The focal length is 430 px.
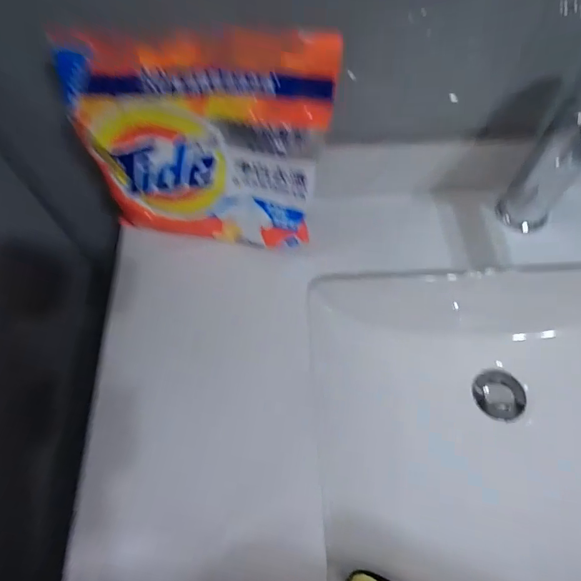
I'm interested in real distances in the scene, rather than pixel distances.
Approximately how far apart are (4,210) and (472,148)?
46.6cm

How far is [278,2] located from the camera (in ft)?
1.916

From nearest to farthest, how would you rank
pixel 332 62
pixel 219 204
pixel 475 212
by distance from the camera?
pixel 332 62
pixel 219 204
pixel 475 212

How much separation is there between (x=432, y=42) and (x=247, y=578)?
80.8 cm

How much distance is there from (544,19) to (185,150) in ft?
2.367

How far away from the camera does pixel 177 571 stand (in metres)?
0.323

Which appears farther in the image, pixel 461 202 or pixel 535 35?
pixel 535 35

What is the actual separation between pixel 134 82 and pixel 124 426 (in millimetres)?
255

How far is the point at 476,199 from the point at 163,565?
0.431 metres

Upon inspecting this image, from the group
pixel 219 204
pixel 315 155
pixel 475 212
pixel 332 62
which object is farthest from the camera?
pixel 475 212

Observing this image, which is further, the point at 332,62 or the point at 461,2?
the point at 461,2

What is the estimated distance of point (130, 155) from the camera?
0.342 metres

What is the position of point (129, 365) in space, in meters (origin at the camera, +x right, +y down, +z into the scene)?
(-0.134, 0.063, 0.356)

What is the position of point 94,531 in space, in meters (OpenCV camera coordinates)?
(-0.140, 0.172, 0.306)

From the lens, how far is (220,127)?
327 mm

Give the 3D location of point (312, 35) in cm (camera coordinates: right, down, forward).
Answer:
(1.4, -16.4, 27.4)

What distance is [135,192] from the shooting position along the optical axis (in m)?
0.383

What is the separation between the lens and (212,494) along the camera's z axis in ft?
1.152

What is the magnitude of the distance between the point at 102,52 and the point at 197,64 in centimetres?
6.1

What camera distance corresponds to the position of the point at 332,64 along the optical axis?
0.933 ft

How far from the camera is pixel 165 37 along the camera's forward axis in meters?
0.279

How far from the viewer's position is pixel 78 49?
0.921 ft

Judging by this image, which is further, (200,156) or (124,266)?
(124,266)
